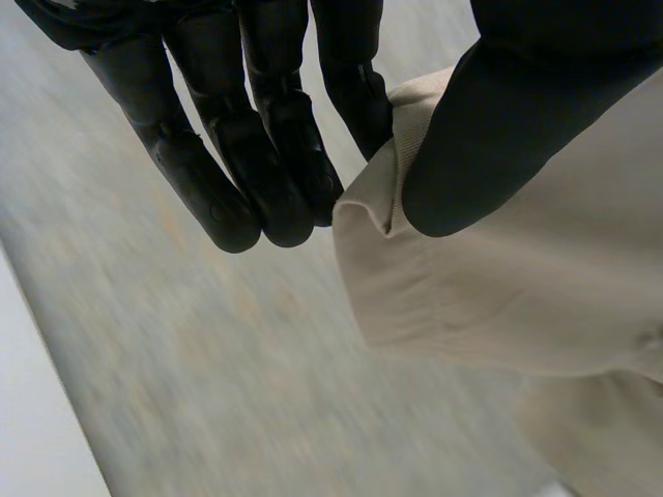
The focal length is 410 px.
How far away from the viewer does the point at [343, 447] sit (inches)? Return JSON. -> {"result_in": 21.9}
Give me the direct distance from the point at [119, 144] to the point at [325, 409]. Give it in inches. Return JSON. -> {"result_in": 18.7}
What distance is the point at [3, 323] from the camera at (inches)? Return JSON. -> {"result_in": 21.1}
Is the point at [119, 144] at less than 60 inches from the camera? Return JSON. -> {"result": true}
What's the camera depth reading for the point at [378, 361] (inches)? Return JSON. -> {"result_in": 22.6}
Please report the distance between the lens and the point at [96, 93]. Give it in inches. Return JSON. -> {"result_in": 22.8}
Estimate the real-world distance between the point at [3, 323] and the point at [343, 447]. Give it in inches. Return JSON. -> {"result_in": 19.1}
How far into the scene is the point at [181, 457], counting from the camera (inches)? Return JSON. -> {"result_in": 21.6}
